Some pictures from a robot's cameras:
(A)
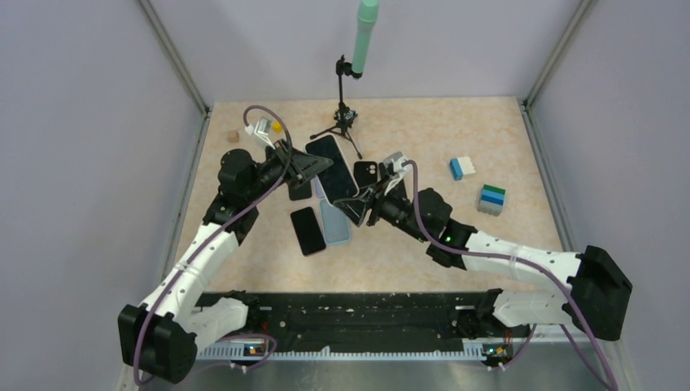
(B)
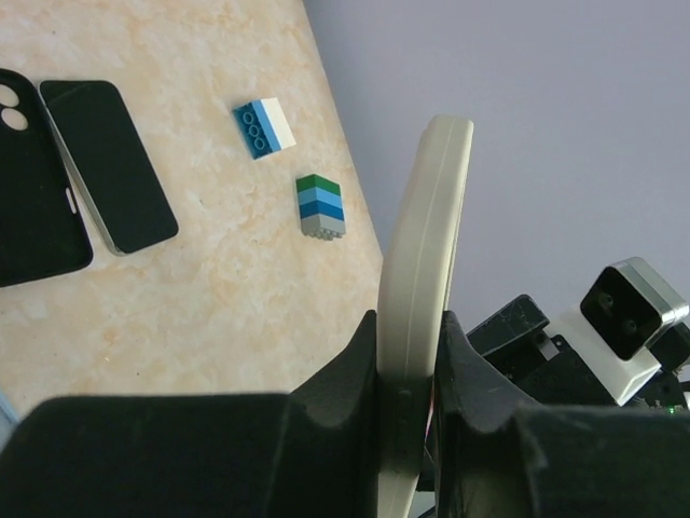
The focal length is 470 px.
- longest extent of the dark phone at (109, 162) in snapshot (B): 15 cm
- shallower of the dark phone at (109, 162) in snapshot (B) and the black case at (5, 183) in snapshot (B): the black case
